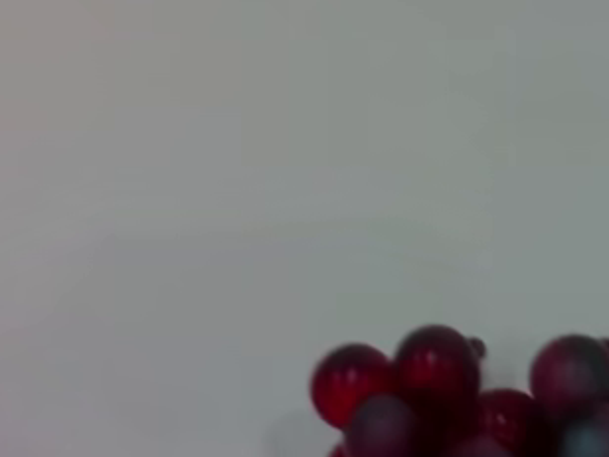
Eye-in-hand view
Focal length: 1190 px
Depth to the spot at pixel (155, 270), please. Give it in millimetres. Around 314 millimetres.
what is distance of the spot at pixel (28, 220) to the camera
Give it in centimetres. Looks like 33.4 centimetres.
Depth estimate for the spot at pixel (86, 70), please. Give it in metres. Somewhere near 0.376 metres.
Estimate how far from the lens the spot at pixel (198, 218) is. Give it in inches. Maybe 12.8 inches.
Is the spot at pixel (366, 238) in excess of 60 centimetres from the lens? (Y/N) N.
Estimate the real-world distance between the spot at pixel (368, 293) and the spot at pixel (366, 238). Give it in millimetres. I'd say 19 millimetres.
